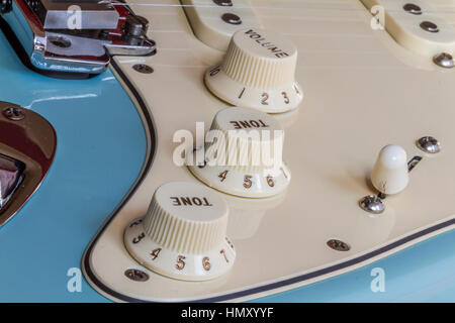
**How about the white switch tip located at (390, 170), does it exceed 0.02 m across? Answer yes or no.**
no

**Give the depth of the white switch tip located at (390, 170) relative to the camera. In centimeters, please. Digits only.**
37.8

